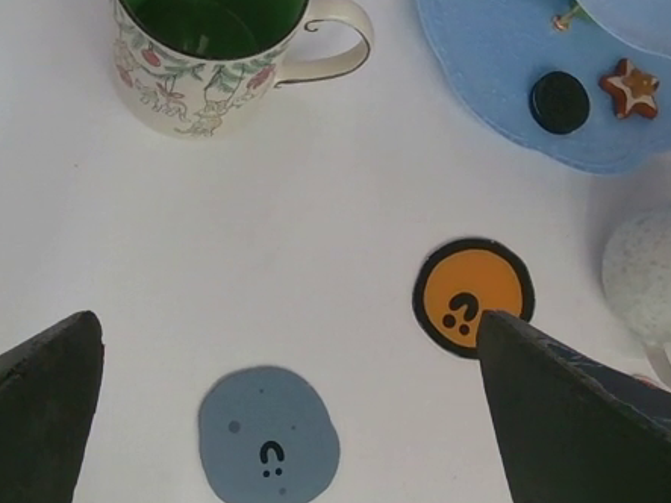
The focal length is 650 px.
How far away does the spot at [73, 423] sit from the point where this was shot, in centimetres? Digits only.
12.6
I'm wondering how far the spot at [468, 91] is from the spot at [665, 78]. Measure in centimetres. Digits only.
18.1
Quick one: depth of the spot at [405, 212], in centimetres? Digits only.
44.9
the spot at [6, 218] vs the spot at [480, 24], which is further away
spot at [480, 24]
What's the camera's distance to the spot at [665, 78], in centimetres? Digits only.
53.3
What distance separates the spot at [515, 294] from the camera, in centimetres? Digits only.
46.1
